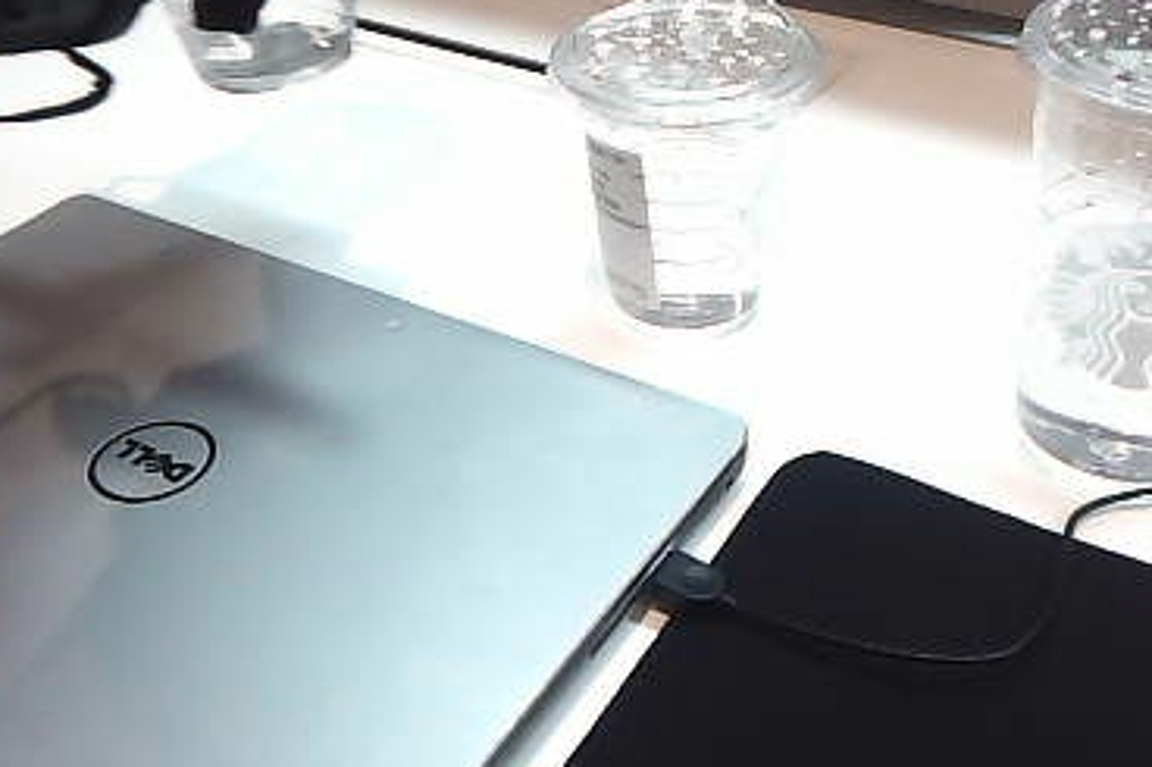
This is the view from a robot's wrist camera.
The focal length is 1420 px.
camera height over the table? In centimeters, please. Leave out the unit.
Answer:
31.3
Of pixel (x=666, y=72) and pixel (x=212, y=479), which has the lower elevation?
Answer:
pixel (x=212, y=479)
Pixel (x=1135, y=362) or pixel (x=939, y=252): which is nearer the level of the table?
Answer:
pixel (x=939, y=252)
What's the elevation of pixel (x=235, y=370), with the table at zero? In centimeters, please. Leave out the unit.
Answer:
1.9
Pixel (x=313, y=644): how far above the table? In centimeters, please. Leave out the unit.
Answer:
1.7
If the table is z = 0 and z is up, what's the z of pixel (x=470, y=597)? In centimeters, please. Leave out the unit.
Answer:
1.7
